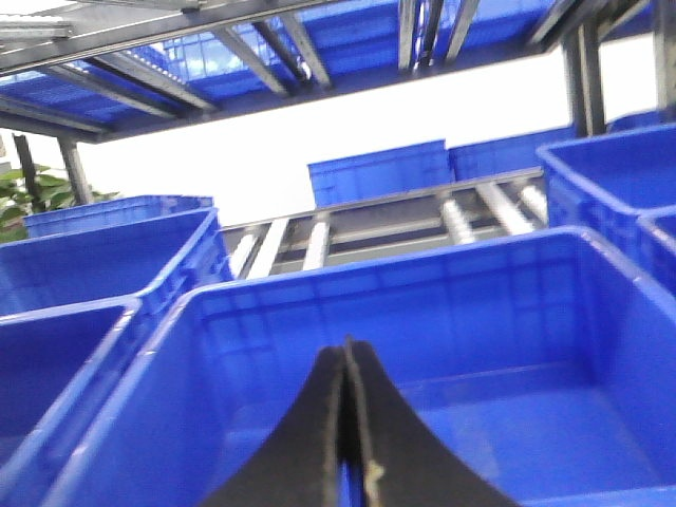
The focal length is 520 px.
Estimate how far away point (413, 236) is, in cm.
120.8
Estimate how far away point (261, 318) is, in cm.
57.2
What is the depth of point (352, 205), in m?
1.224
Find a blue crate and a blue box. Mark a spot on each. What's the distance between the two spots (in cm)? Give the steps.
Blue crate: at (529, 345), depth ≈ 56.7 cm
Blue box: at (418, 166), depth ≈ 155.2 cm
Difference across the image ≈ 33.9 cm
Depth difference = 155.2 - 56.7 = 98.5 cm
Distance = √(difference across the image² + depth difference²) = √(33.9² + 98.5²) = 104.2 cm
